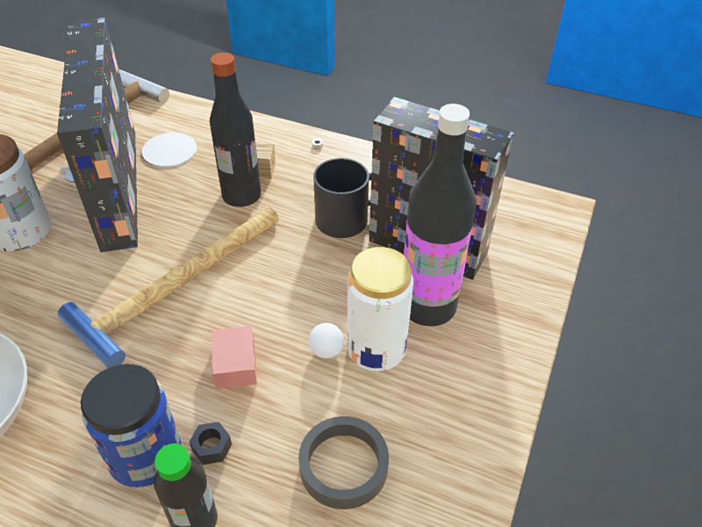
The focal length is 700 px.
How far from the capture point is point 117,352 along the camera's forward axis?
841mm

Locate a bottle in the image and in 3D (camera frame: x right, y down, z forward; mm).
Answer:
(183,488), at (-153, 206, 640)

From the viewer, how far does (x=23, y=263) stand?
3.184 ft

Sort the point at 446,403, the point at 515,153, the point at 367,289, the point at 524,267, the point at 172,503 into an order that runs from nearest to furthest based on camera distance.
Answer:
the point at 172,503, the point at 367,289, the point at 446,403, the point at 524,267, the point at 515,153

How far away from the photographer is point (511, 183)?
1.096 m

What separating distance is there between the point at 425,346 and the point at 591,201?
387mm

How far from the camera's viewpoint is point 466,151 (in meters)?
0.817

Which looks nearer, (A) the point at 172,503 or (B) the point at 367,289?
(A) the point at 172,503

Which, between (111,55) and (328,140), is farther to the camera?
(328,140)

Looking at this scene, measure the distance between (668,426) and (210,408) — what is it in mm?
1407

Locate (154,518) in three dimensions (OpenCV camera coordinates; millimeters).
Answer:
(-203, 264, 727)

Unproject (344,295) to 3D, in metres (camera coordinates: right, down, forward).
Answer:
(-0.009, 0.043, 0.936)

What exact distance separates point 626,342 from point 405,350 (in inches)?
52.12

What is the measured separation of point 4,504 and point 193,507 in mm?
229

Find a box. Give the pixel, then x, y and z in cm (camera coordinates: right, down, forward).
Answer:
[99, 134], at (-30.5, -15.6, 85.0)

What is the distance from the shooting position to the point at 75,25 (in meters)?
1.009

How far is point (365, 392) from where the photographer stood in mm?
833

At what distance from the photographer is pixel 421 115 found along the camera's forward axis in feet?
2.827

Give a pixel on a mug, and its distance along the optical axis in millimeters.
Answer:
[341,206], 965 millimeters

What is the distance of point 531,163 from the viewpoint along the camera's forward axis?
2.520 metres
